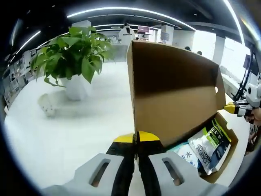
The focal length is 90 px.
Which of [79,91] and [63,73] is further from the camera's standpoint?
[79,91]

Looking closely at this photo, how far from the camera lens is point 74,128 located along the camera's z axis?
22.0cm

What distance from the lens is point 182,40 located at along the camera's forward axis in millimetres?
4640

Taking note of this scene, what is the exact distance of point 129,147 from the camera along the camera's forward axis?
0.071 metres

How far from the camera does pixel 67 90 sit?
0.932ft

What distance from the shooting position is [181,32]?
175.58 inches

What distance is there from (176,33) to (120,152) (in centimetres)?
759.7

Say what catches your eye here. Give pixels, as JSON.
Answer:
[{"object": "lid", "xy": [175, 102]}]

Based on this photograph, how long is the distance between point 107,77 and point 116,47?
1.201 metres

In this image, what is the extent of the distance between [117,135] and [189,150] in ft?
0.632

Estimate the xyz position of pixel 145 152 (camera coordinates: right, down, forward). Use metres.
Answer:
(0.010, 0.049, 0.061)

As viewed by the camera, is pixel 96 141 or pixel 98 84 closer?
pixel 96 141

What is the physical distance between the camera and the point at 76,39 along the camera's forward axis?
0.487ft

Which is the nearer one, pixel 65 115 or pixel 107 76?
pixel 65 115

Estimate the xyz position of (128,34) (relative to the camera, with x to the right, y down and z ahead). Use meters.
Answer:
(-0.152, -1.747, 2.073)

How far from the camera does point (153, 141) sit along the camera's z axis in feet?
0.248

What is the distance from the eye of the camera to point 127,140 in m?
0.083

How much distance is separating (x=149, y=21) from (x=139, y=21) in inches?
29.68
